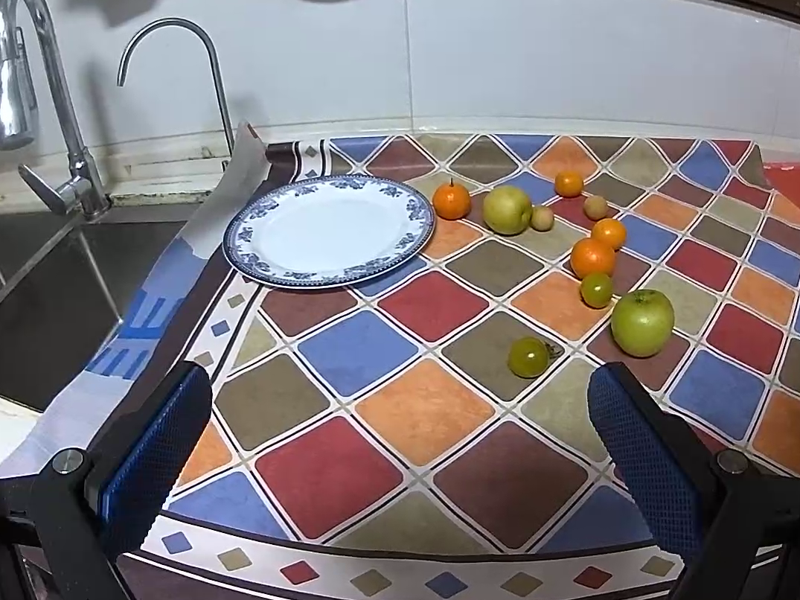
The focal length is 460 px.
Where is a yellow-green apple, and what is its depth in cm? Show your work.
Location: (507, 210)
Opposite edges: (481, 210), (533, 210)
Size in the image = 533 - 481 = 52 px
Actual size ≈ 5.2 cm
Distance from the camera = focal length * actual size / size in the image = 460 * 5.2 / 52 = 46.0 cm
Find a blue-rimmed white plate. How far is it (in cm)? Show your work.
Location: (329, 228)
Opposite edges: (223, 243), (434, 219)
Size in the image = sqrt((434 - 223)^2 + (243 - 219)^2) = 212 px
Actual size ≈ 22.0 cm
Distance from the camera = focal length * actual size / size in the image = 460 * 22.0 / 212 = 47.7 cm
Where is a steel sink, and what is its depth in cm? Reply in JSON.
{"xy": [11, 295], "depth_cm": 43.9}
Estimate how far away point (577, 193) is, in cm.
51.3
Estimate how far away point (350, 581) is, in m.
0.19
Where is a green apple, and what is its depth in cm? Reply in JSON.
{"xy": [641, 321], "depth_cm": 28.8}
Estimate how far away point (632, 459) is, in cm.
7.9
